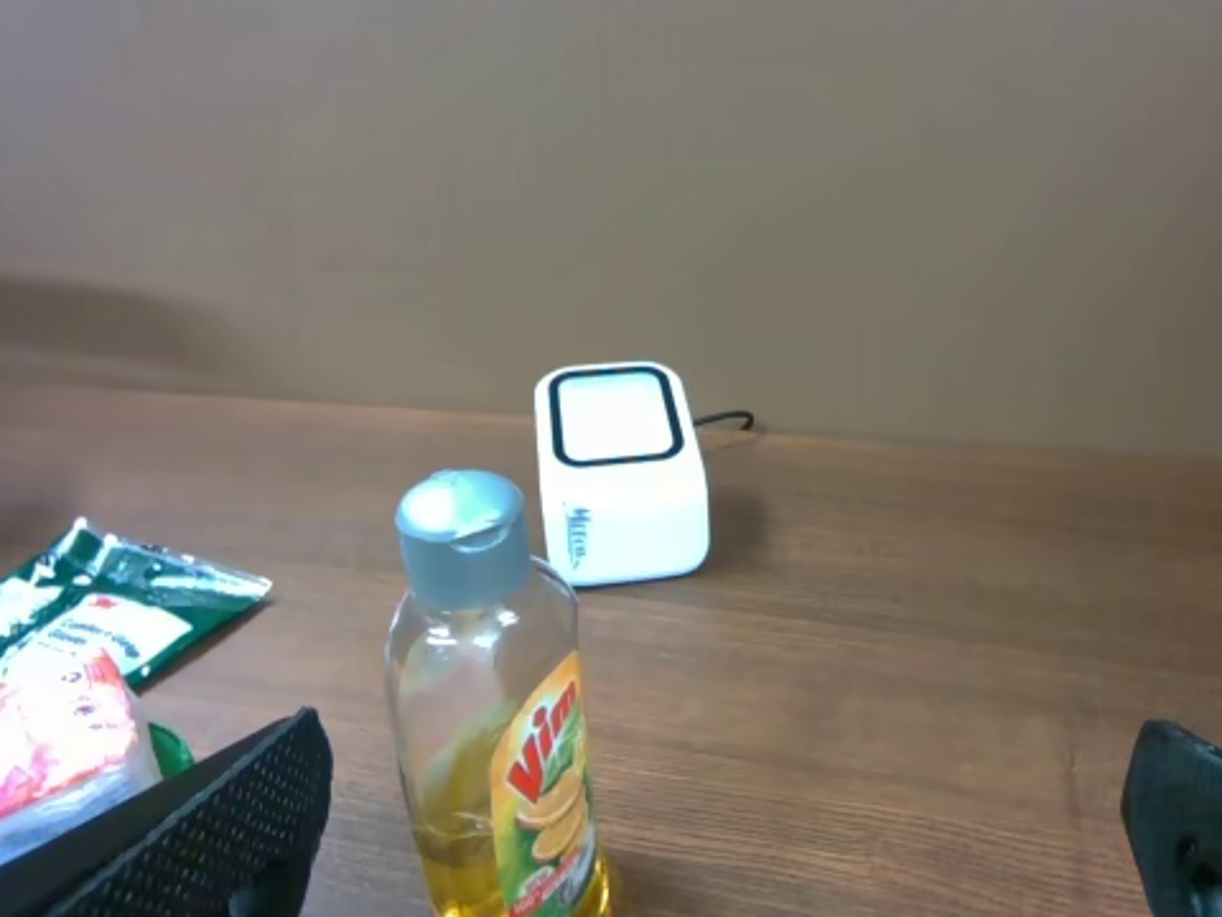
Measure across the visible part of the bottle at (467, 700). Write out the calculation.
Physical size ~ 5.0 cm
Opposite edges: (389, 710), (581, 686)
Size in pixels = sqrt((581 - 389)**2 + (710 - 686)**2) = 193 px
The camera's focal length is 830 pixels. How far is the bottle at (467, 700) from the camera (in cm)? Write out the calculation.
Distance = focal length * physical size / size in pixels = 830 * 5.0 / 193 = 21.5 cm
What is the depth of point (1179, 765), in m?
0.084
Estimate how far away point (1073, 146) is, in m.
0.517
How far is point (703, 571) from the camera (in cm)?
46.8
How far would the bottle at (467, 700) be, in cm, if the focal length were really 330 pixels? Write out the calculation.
Distance = focal length * physical size / size in pixels = 330 * 5.0 / 193 = 8.5 cm
